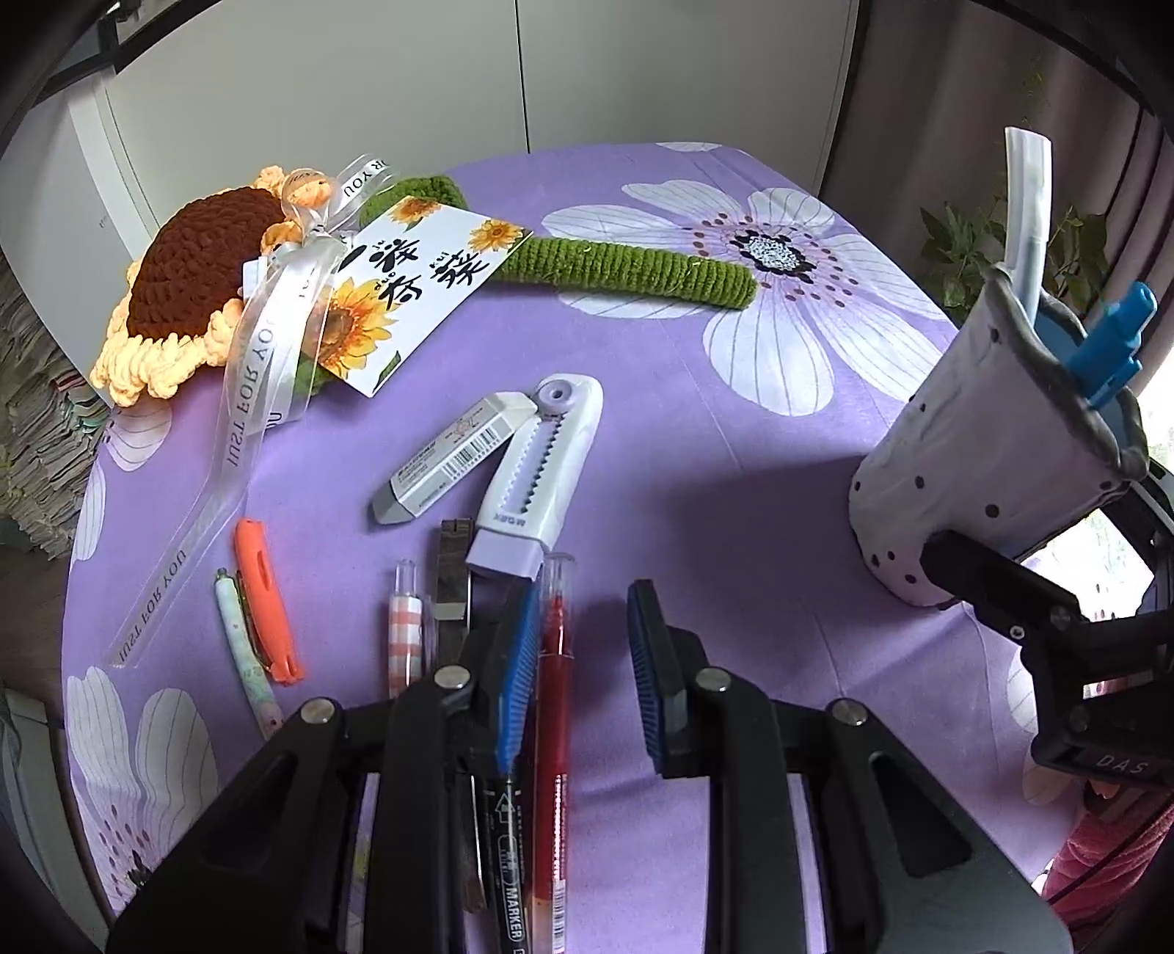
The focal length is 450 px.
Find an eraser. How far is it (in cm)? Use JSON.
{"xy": [447, 458], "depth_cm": 14.1}
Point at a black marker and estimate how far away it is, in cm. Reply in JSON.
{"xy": [509, 843], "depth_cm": 9.0}
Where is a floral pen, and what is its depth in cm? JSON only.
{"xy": [245, 652], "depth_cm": 11.3}
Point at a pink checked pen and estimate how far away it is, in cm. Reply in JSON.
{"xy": [406, 630], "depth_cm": 11.8}
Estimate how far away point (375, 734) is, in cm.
6.7
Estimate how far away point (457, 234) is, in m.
0.189
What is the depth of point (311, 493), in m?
0.154
